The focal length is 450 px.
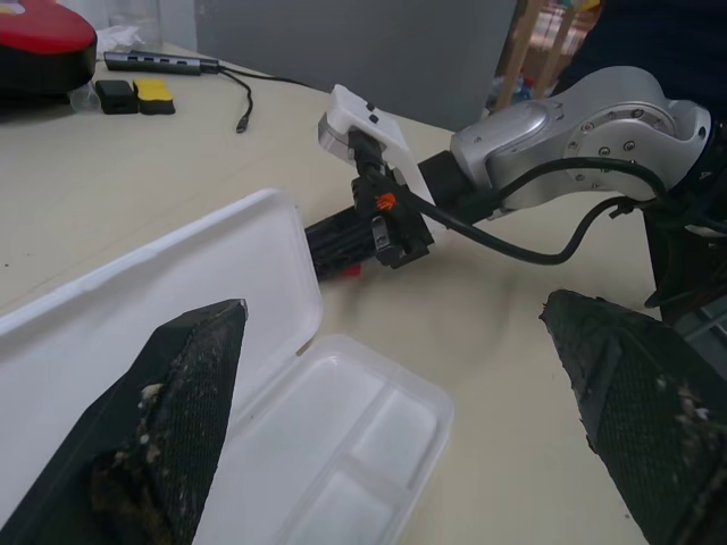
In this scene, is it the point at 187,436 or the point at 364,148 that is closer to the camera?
the point at 187,436

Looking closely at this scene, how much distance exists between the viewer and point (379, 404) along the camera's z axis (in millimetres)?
254

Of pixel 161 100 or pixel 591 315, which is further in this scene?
pixel 161 100

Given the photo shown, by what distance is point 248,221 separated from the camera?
0.220 metres

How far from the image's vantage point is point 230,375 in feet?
0.297

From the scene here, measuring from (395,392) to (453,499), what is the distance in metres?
0.066

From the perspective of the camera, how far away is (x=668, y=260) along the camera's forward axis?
0.993 ft

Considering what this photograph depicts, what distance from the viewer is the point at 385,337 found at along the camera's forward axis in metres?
0.298

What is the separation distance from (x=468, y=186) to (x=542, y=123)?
54 millimetres

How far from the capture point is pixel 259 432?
8.94 inches

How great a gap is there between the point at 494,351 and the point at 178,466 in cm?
26.6

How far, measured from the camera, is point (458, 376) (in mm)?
282

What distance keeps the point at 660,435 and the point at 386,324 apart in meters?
0.245

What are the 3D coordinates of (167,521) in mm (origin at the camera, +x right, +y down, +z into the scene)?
(-27, 34, 62)

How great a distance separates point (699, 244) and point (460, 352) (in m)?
0.163

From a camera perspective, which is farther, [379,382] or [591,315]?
[379,382]

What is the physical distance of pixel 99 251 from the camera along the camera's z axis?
1.114 feet

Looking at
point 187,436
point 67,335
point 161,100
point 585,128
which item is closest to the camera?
point 187,436

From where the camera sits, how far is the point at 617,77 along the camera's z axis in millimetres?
244

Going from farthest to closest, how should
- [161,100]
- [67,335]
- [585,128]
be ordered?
1. [161,100]
2. [585,128]
3. [67,335]

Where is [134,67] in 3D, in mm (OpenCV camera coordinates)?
(-350, -318, 678)

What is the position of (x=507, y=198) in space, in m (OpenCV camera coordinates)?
(0.089, -0.048, 0.279)

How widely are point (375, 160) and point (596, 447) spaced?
18.9cm
